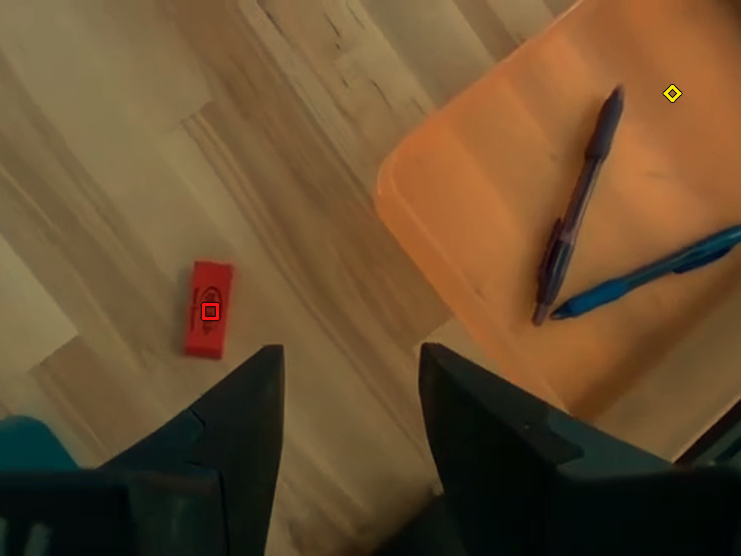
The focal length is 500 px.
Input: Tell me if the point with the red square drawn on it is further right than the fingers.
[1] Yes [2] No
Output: 2
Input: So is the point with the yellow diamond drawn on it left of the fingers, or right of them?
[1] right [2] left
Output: 1
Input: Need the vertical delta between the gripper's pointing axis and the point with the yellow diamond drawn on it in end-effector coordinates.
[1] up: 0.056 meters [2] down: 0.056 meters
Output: 1
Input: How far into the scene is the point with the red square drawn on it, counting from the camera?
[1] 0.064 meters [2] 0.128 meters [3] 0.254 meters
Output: 3
